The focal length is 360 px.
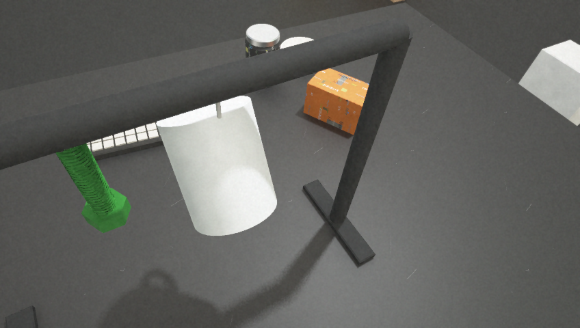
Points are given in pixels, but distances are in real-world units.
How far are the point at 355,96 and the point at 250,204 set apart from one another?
0.423 m

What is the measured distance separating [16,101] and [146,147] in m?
0.297

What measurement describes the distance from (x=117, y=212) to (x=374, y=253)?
1.245ft

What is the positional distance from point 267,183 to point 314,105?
1.353 feet

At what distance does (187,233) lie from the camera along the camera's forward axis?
0.559 m

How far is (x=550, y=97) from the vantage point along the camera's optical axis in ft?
5.773

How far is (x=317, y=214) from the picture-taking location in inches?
23.53

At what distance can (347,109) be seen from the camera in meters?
0.687

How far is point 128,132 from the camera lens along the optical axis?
2.165ft

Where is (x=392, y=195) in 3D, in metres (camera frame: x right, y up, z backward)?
(0.180, -0.054, -0.635)

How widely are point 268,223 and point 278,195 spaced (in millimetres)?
58

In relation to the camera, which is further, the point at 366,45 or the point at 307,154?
the point at 307,154

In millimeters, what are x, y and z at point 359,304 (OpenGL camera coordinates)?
(97, -197, -509)

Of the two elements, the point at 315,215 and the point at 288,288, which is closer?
the point at 288,288

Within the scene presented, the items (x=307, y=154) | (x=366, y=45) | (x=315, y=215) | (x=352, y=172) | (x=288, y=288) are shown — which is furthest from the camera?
(x=307, y=154)

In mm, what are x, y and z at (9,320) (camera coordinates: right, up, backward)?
(-349, -195, -452)

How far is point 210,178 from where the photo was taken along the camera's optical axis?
0.305m

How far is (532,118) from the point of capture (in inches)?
31.37

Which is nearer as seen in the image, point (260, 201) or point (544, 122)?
point (260, 201)

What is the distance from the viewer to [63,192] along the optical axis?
589 millimetres

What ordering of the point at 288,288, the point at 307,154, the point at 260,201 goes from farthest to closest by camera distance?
the point at 307,154, the point at 288,288, the point at 260,201

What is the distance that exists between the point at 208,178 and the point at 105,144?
0.421 metres

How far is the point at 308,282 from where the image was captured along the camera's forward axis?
52.4 cm
